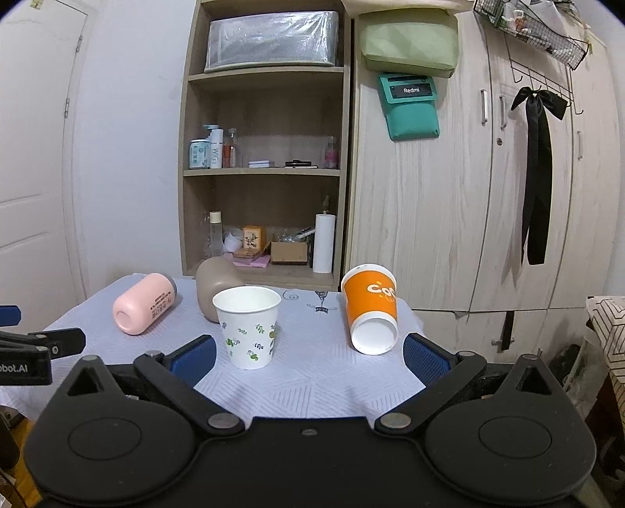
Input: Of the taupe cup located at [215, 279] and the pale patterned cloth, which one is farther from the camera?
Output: The taupe cup.
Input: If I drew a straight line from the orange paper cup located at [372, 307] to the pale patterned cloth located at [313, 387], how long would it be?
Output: 13 centimeters.
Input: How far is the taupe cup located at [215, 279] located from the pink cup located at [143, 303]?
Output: 11 centimeters.
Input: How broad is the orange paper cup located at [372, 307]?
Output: 7 centimeters.
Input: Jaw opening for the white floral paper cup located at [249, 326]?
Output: 6 centimeters.
